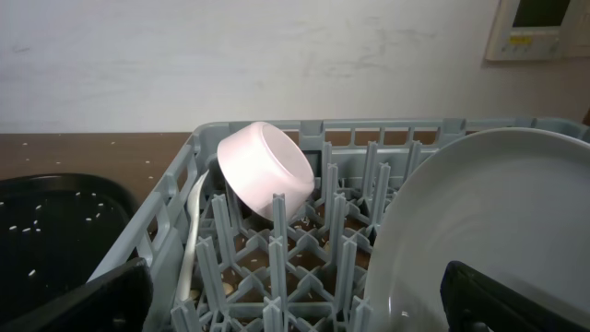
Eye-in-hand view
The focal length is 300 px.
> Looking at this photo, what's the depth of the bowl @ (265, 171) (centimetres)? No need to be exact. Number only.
29
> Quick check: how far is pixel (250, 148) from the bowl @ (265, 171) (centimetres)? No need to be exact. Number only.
3
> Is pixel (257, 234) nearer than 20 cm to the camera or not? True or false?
false
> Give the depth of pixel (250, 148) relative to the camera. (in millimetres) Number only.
304
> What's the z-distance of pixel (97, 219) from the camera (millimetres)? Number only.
380
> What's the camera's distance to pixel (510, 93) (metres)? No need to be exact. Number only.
0.59
